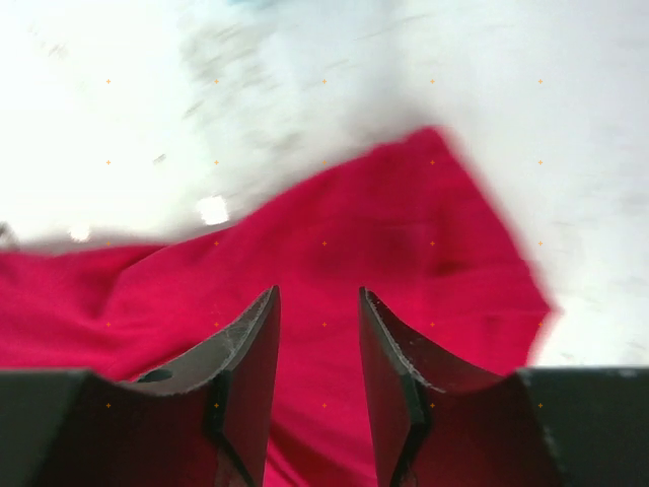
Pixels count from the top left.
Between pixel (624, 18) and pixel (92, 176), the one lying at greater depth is pixel (92, 176).
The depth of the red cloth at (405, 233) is 17.5 centimeters.
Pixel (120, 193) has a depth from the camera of 18.9 centimeters.
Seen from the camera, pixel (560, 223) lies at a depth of 17.3 centimeters.
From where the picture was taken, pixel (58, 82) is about 17.8 centimeters away.
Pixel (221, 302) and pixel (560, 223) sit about 15.5 centimeters from each other.
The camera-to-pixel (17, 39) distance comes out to 17.4 centimeters.
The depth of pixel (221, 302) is 17.9 centimeters.
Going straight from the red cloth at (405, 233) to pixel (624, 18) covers 11.6 centimeters.
